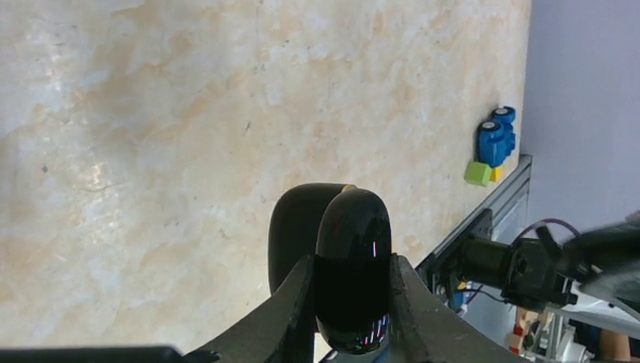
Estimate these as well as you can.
I'd like the distance from the camera to pixel x=393, y=117. -> The depth of pixel x=393, y=117 is 448 mm.
Can you tell if pixel x=509, y=25 is more than 500 mm away from the camera? -> Yes
Estimate the camera's range to pixel x=628, y=163. -> The range from the camera to pixel x=628, y=163 is 741 mm.
Is pixel x=157, y=10 less than 120 mm away from where the picture was taken? -> No
Estimate the camera's range to pixel x=195, y=67. -> In camera coordinates, pixel x=195, y=67 has a depth of 272 mm.
What depth does the camera see pixel x=376, y=128 at? -> Pixel x=376, y=128 appears at a camera distance of 429 mm.
depth from camera for pixel x=101, y=229 -> The camera's distance to pixel x=101, y=229 comes out to 245 mm.
